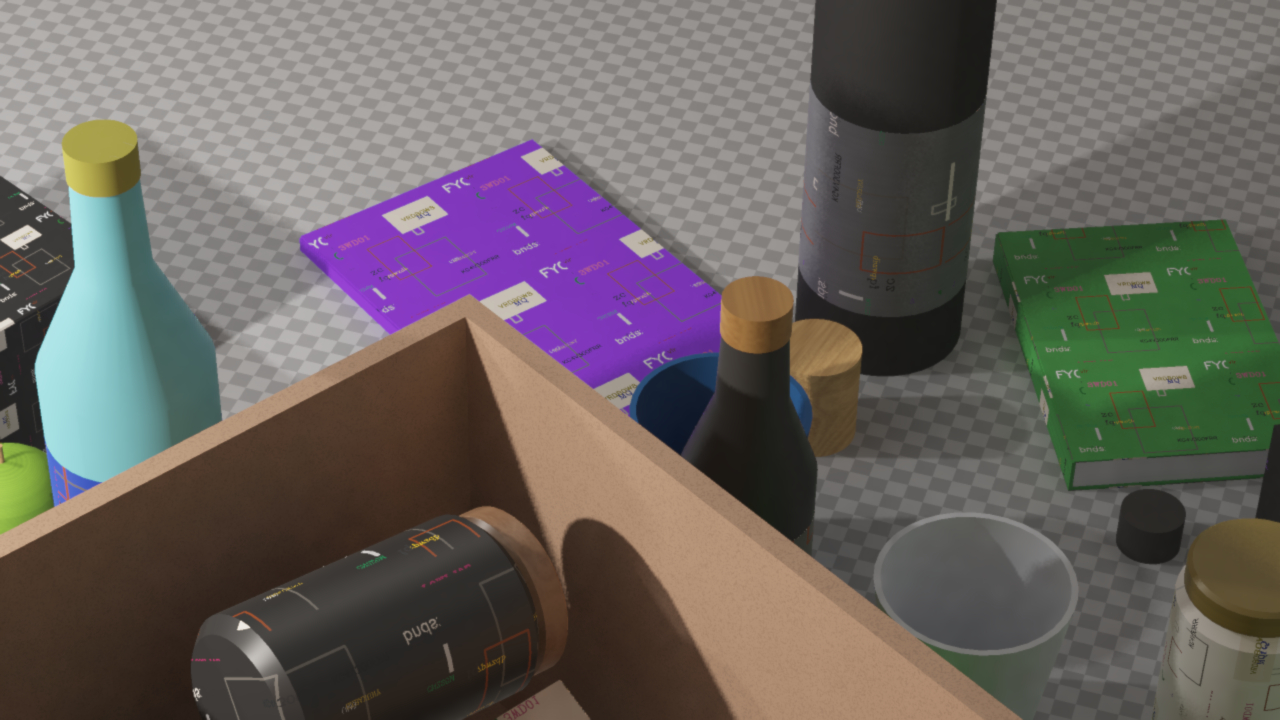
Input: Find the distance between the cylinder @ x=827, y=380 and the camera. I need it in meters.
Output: 1.49
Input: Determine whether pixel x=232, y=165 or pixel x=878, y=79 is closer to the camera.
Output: pixel x=878, y=79
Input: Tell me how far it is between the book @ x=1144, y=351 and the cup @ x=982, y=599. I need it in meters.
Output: 0.23
